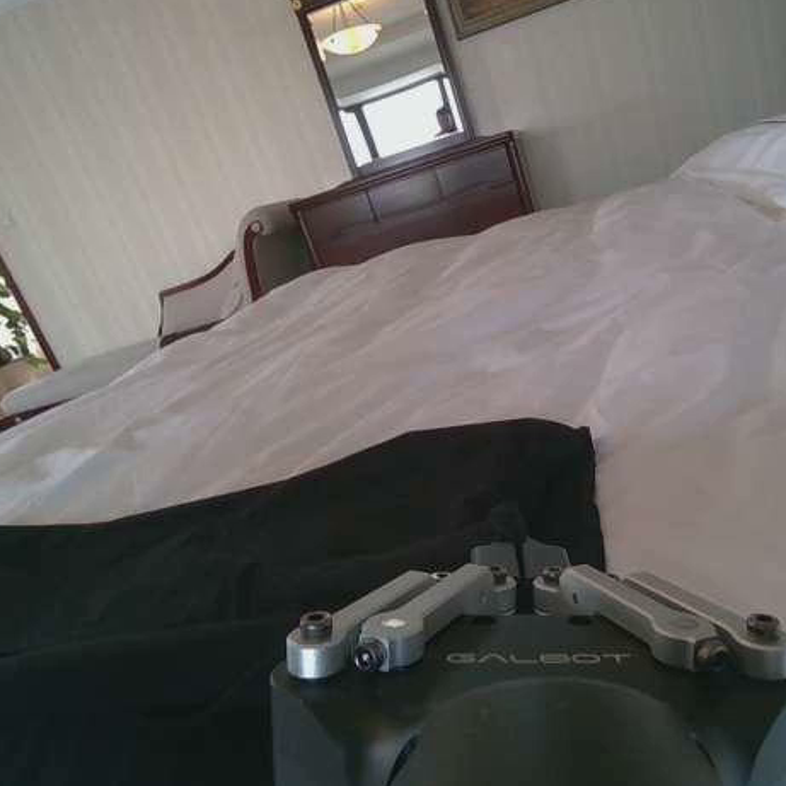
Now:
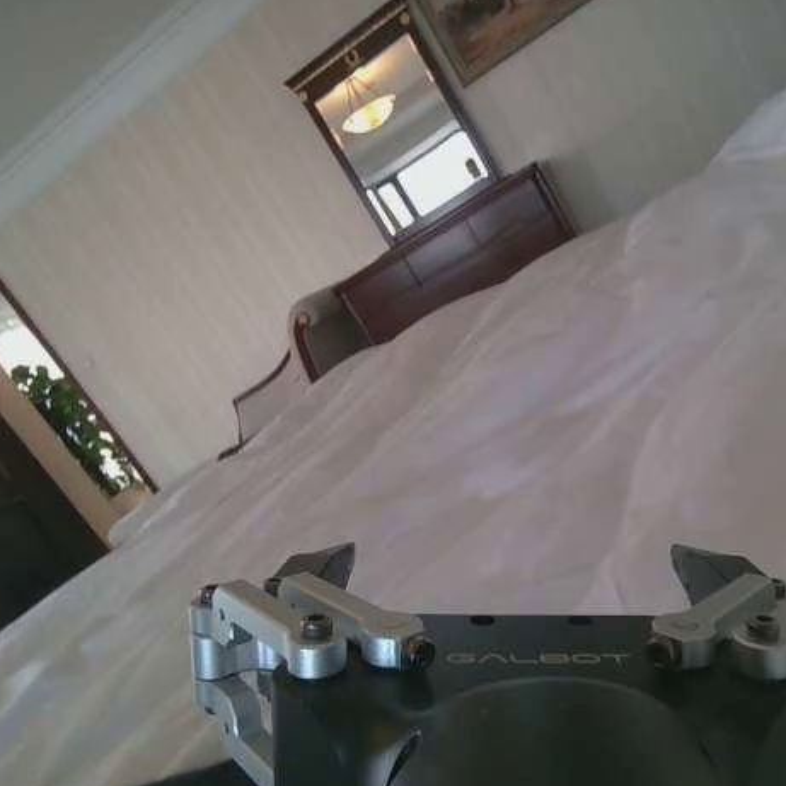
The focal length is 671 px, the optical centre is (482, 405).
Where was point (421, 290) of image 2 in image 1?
[377, 226]
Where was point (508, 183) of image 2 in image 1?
[482, 144]
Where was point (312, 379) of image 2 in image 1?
[256, 287]
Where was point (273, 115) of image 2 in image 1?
[260, 12]
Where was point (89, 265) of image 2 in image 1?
[27, 116]
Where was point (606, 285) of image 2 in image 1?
[581, 250]
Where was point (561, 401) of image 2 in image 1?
[547, 321]
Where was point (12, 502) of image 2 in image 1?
out of view
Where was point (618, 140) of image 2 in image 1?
[589, 129]
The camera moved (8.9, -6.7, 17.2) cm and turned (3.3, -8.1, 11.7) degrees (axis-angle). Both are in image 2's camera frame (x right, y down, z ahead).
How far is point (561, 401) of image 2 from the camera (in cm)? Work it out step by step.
Same point in image 1: (547, 321)
Lens distortion: small
Corrected for the turn = (547, 321) rotated by (-3.3, 8.1, -11.7) degrees = (628, 337)
Shift in x = 628 − 561 = 67 px
Pixels from centre = 628 − 482 = 146 px
Depth = (focal length × move right − pixels from centre × move ahead) ÷ shift = (671 × 8.9 − 146 × 17.2) ÷ 67 = (5971.9 − 2511.2) ÷ 67 = 3460.7 ÷ 67 = 51.7 cm
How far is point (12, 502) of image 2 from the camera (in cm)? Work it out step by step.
Same point in image 1: out of view, so can't triangulate
Depth ≈ 439.4 cm
